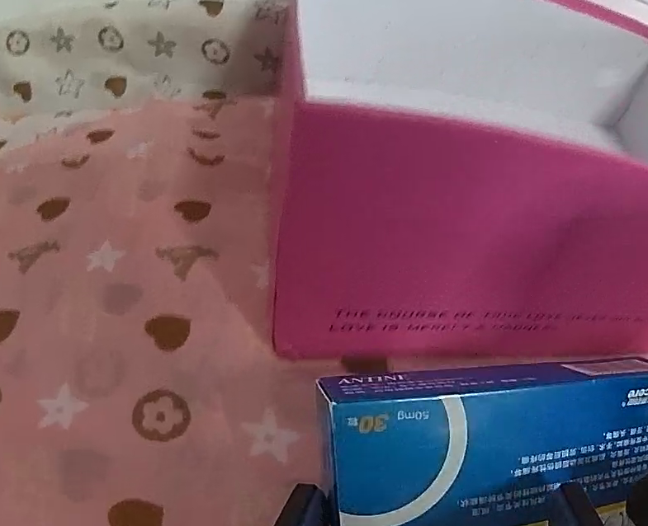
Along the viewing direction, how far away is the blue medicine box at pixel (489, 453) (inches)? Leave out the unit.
4.1
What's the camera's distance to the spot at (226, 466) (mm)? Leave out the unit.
155
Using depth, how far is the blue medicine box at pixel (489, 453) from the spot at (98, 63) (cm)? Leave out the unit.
36.7
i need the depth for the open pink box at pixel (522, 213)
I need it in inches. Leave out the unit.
5.6
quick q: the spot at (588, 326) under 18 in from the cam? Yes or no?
yes
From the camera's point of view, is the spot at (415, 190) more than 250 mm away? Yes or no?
no
